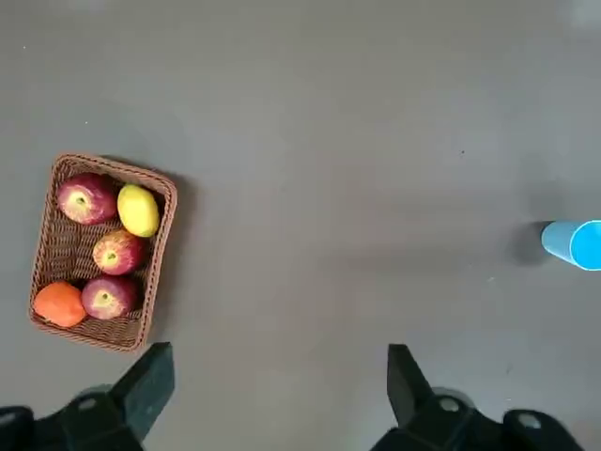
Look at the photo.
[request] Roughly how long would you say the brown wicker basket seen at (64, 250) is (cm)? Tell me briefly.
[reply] Somewhere around 30.6 centimetres.
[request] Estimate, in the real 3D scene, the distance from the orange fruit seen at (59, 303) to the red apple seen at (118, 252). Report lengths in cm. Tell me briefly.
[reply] Straight line: 12.4 centimetres.
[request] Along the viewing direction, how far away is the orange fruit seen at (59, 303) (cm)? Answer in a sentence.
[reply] The orange fruit seen at (59, 303) sits about 56.9 centimetres away.
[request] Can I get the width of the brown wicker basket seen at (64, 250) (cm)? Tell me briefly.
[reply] Approximately 19.7 centimetres.
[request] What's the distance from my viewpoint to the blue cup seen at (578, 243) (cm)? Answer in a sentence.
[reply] It's about 53.8 centimetres away.
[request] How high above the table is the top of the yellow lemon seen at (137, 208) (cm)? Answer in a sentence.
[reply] Its top is 5.8 centimetres up.
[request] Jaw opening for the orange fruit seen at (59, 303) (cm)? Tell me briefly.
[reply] Probably around 7.7 centimetres.
